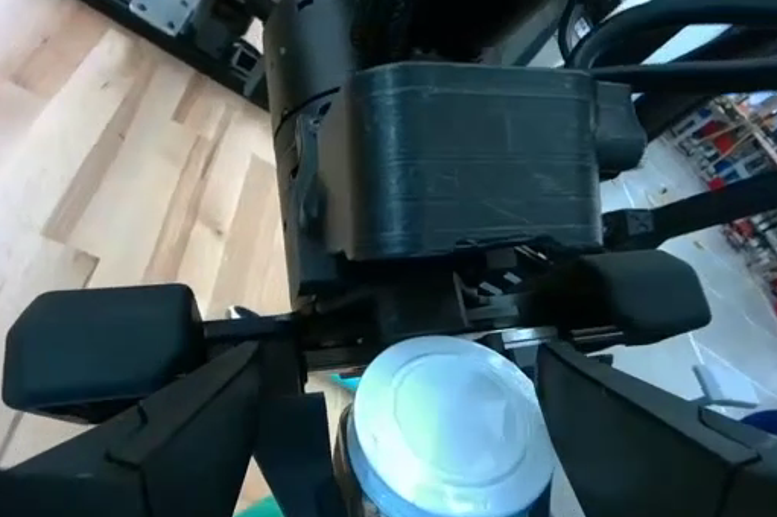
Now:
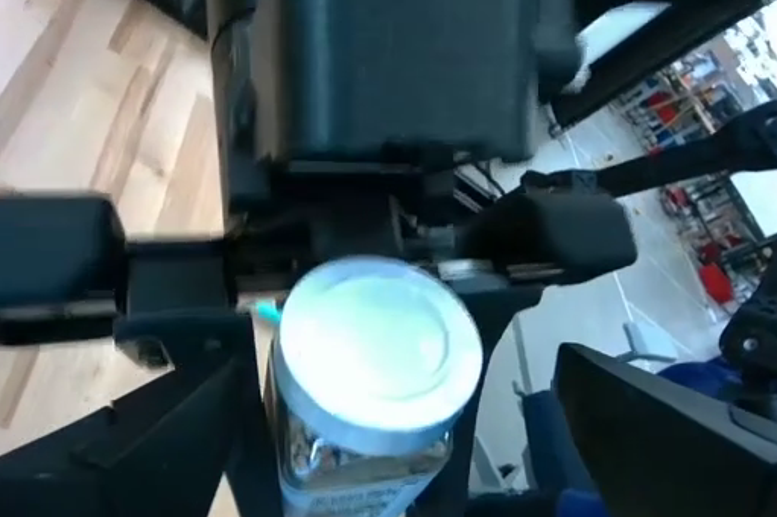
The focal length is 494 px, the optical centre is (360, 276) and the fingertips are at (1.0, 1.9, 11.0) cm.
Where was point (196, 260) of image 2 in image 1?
[270, 342]
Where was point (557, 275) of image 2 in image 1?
[622, 337]
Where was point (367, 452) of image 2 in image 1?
out of view
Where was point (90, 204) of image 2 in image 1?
[173, 293]
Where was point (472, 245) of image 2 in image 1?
[535, 312]
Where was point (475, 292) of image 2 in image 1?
[540, 361]
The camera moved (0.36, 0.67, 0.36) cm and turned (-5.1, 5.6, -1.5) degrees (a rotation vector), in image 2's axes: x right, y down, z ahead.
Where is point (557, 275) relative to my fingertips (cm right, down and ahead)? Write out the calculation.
Same point in image 1: (622, 337)
Lens distortion: small
Without the rotation = (622, 337) rotated by (5.1, -5.6, 1.5) degrees = (560, 297)
Disparity in y = 297 - 275 = 22 px
Pixels from centre = 297 - 276 = 21 px
Depth = (focal length * move down - pixels from centre * move ahead) / disparity = (494 * 0.67 - 21 * 0.36) / 22 = (330.98 - 7.56) / 22 = 323.42 / 22 = 14.7 cm
Right of the camera = (x - centre x) * depth / focal length = (557 - 360) * 14.7 / 494 = 5.9 cm
Down from the camera = (y - centre y) * depth / focal length = (275 - 276) * 14.7 / 494 = 0.0 cm
Offset = (right, down, depth) - fingertips = (5.9, 0.0, 14.7) - (1.0, 1.9, 11.0) = (4.9, -1.9, 3.7) cm
If I closed now, would that point be between the fingertips? no
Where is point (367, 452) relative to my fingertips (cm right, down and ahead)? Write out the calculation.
Same point in image 1: out of view, so can't triangulate
Estimated depth: about 9.4 cm
Right of the camera = (x - centre x) * depth / focal length = (367 - 360) * 9.4 / 494 = 0.1 cm
Down from the camera = (y - centre y) * depth / focal length = (452 - 276) * 9.4 / 494 = 3.3 cm
Offset = (right, down, depth) - fingertips = (0.1, 3.3, 9.4) - (1.0, 1.9, 11.0) = (-0.9, 1.4, -1.6) cm
If I closed now, would that point be between the fingertips? yes
